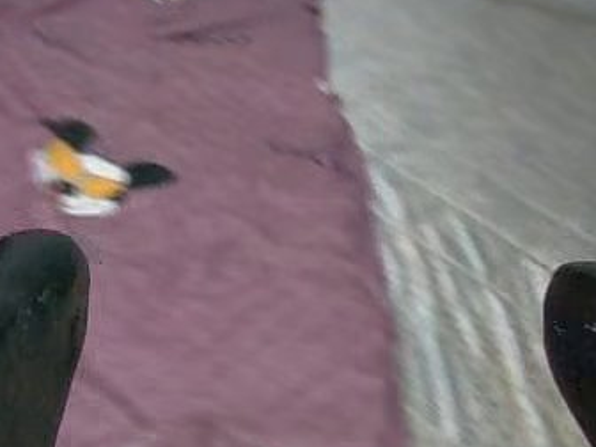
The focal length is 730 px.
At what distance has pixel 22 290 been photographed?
7.9 cm

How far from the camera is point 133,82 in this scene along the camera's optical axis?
2.620 feet

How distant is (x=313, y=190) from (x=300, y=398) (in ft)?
0.856

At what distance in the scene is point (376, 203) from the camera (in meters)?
0.775

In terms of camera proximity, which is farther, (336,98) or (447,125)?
(447,125)

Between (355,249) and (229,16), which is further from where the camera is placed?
(229,16)

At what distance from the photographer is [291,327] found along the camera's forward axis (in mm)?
564

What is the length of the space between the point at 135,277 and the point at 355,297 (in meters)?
0.182

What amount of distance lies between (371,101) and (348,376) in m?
0.503

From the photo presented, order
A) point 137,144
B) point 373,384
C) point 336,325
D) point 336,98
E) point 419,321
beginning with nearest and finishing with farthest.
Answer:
point 373,384
point 336,325
point 419,321
point 137,144
point 336,98

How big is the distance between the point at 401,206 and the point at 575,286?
69.0 cm

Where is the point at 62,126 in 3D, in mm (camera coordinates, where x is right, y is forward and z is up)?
(-231, 702, 95)

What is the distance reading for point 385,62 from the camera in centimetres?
105.7

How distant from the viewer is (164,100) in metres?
0.784

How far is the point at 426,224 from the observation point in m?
0.770

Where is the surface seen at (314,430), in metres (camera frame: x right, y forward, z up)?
(0.011, 0.490, -0.140)

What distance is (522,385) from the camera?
0.620 meters

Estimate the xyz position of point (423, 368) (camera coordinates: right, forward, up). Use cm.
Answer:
(10.3, 60.7, -12.1)

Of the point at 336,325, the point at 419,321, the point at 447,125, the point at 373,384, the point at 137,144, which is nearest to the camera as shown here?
the point at 373,384

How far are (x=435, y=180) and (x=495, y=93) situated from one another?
30.8 cm

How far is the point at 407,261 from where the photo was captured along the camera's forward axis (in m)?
0.713

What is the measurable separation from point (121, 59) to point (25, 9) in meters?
0.141

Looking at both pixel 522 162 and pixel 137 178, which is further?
pixel 522 162
